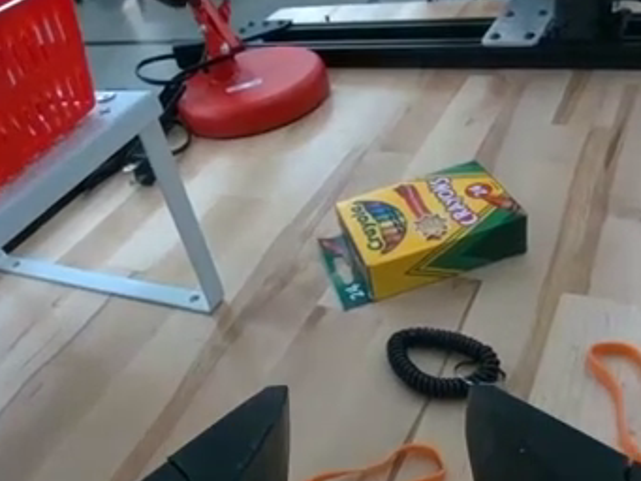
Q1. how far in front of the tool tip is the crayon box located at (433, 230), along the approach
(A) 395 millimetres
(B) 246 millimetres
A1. B

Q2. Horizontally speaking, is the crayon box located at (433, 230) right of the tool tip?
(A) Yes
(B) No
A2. A

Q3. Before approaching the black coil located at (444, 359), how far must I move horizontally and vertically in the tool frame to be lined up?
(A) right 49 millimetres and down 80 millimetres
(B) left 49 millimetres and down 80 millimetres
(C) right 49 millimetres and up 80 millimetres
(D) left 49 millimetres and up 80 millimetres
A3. A

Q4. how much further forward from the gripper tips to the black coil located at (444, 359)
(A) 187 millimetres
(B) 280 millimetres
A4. A

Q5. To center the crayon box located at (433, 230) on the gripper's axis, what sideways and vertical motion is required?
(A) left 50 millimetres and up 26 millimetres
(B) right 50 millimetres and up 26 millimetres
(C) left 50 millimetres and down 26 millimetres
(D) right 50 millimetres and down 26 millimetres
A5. D

